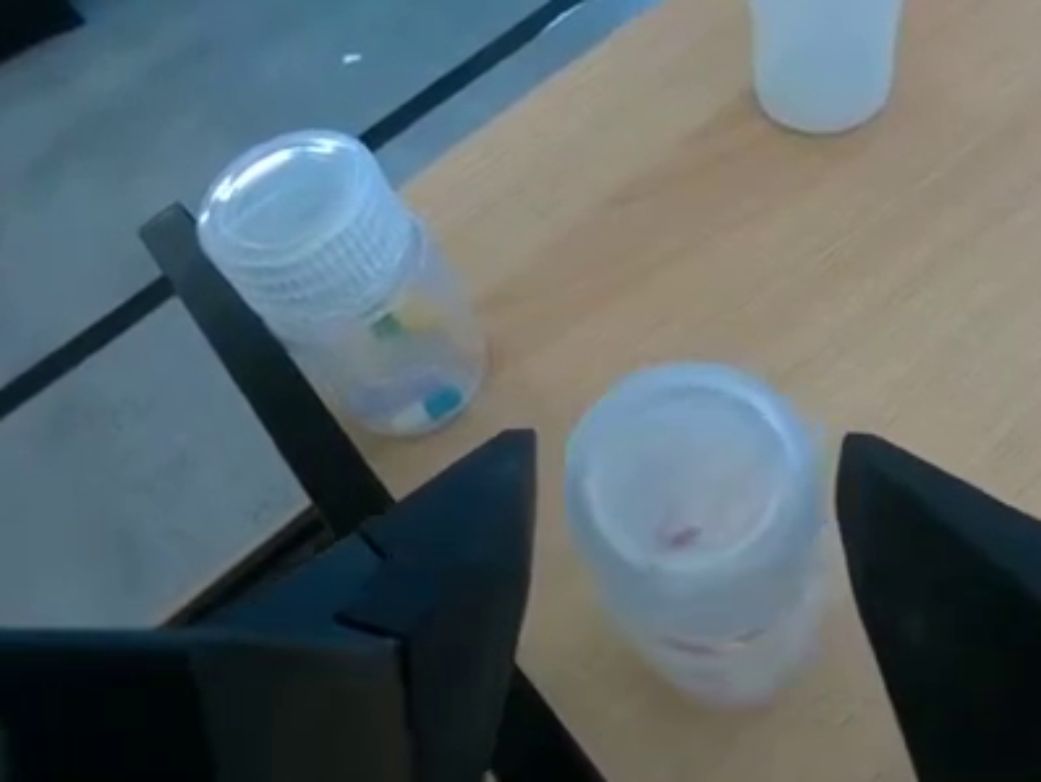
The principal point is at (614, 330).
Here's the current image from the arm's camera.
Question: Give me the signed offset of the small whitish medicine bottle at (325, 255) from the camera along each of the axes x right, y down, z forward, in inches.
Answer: (-1.9, -0.5, 5.5)

